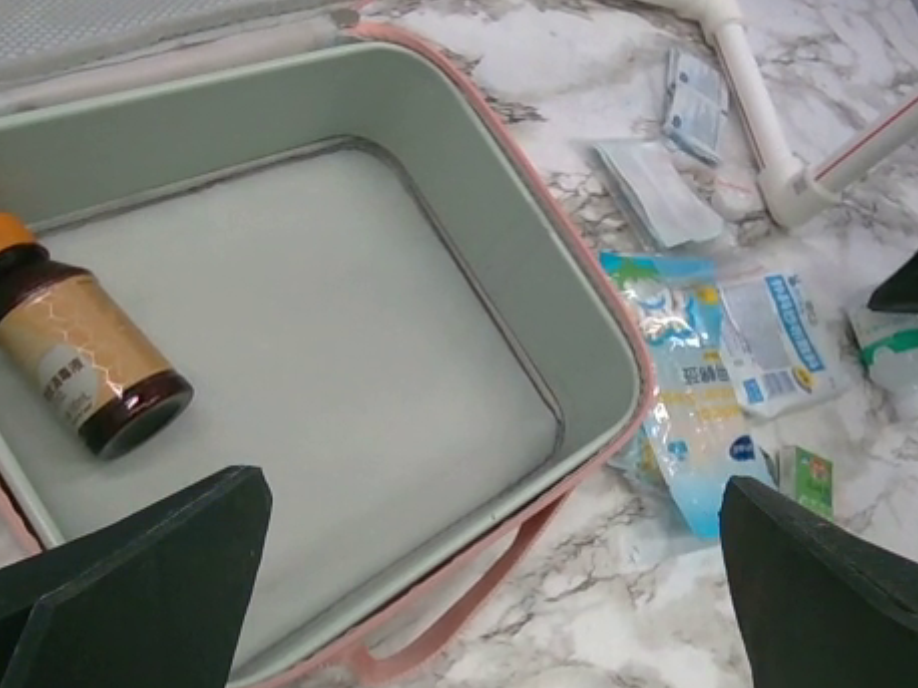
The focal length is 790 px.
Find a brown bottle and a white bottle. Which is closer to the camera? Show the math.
Brown bottle: pixel (69, 337), depth ≈ 28.7 cm
White bottle: pixel (898, 358), depth ≈ 55.0 cm
Comparison: 28.7 < 55.0
Answer: brown bottle
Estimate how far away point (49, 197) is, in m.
0.321
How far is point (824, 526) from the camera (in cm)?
11.4
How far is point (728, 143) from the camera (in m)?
0.603
